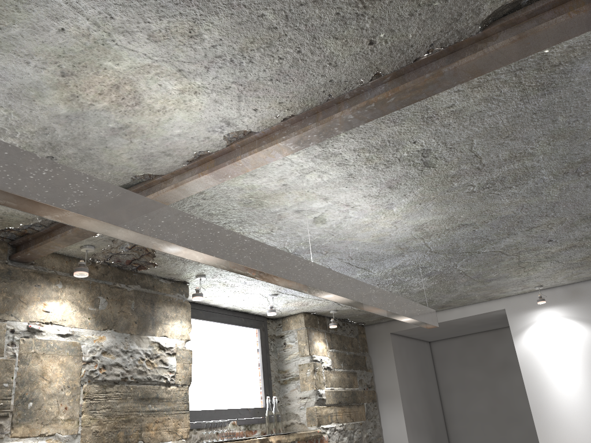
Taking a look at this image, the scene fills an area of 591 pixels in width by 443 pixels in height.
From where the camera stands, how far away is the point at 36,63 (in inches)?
57.6

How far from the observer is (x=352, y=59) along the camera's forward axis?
5.20 ft

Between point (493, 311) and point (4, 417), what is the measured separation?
4.52m

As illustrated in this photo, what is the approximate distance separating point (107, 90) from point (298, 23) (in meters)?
0.64

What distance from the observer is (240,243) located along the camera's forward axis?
1727mm

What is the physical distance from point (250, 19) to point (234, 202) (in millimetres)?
1188

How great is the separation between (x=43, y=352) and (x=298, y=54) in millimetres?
2071

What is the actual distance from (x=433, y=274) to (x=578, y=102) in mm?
2359

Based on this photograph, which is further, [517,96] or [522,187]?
[522,187]

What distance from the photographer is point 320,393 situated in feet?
15.6

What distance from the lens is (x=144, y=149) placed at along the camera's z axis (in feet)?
6.42

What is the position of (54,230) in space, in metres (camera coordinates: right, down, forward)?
(-1.20, 0.04, 2.55)

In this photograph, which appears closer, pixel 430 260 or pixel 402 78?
pixel 402 78

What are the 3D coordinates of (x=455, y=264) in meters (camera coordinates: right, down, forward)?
(1.23, 0.33, 3.94)

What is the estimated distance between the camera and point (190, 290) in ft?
12.7

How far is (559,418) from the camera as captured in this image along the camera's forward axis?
478cm

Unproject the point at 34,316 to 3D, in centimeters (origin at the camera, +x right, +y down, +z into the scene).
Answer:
(-135, 49, 265)

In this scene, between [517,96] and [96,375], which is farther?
[96,375]

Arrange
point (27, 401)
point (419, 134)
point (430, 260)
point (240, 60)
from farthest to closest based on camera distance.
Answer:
point (430, 260)
point (27, 401)
point (419, 134)
point (240, 60)

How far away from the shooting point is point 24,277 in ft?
8.74

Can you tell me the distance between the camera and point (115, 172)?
2091 millimetres

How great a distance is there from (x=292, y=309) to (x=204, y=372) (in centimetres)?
108

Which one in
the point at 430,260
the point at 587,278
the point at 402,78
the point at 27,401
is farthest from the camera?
the point at 587,278
